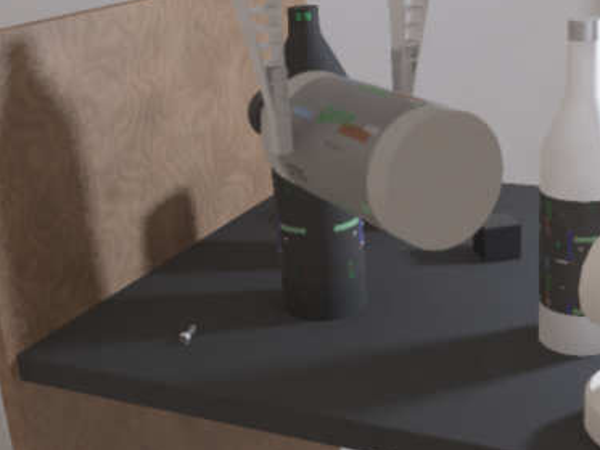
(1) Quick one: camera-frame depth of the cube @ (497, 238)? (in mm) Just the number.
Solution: 1059
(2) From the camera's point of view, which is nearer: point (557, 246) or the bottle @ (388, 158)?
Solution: bottle @ (388, 158)
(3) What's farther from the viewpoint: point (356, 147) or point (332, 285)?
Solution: point (332, 285)
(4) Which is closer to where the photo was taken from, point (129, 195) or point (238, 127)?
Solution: point (129, 195)
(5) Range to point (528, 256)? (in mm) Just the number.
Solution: 1077
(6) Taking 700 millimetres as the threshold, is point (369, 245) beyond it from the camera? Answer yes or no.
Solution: yes
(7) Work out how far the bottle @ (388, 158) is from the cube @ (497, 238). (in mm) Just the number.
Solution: 699
